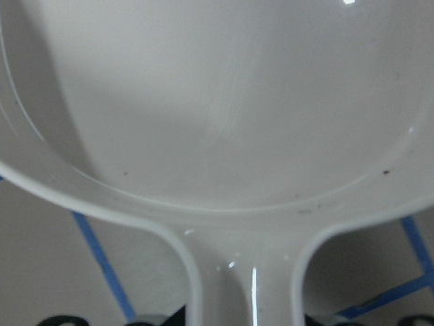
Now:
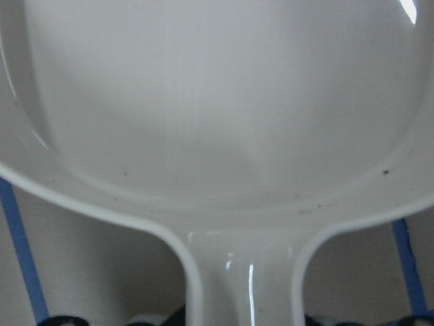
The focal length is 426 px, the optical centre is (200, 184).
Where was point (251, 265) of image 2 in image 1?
moved
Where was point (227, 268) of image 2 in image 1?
moved
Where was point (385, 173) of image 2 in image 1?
moved
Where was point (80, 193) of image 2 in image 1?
moved
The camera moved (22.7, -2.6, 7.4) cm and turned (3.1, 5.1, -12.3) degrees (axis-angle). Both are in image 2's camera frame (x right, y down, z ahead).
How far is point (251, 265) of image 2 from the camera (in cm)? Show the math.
Match in image 1: it moved, so can't triangulate
Depth by eye ≈ 12.4 cm
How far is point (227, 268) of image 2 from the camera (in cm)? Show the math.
Match in image 1: it moved, so can't triangulate
Depth by eye ≈ 12.4 cm
